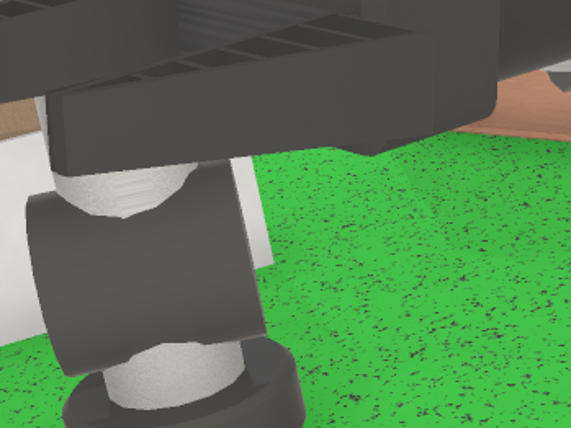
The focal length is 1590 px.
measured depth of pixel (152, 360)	29 inches.
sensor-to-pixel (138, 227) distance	28 inches.
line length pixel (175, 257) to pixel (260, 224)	11 inches.
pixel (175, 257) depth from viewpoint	28 inches.
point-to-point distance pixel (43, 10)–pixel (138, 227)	12 inches.
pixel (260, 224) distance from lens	39 inches.
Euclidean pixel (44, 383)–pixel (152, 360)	7 inches.
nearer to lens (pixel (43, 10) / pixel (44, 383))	Pixel (43, 10).
